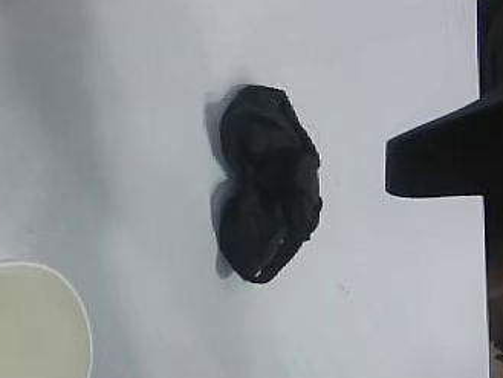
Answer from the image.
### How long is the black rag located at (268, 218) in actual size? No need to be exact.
5in

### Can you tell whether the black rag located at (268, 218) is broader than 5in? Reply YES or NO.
NO

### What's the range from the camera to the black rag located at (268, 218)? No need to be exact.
17in

